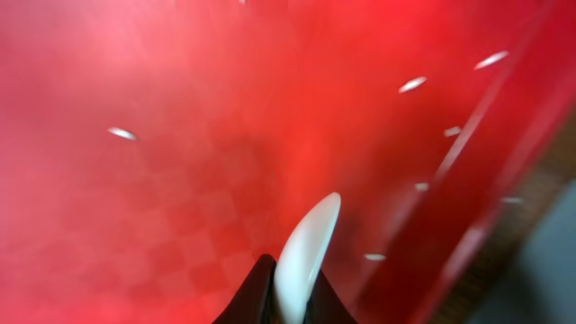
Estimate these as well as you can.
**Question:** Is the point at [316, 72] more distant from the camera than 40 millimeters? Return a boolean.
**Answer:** true

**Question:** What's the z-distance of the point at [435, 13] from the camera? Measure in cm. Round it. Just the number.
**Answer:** 10

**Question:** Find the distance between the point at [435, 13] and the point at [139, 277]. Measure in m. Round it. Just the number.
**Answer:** 0.14

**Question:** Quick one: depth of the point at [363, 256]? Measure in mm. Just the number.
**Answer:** 112

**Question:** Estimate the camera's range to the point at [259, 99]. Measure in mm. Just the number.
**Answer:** 101

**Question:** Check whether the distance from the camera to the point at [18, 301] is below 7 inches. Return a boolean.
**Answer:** true

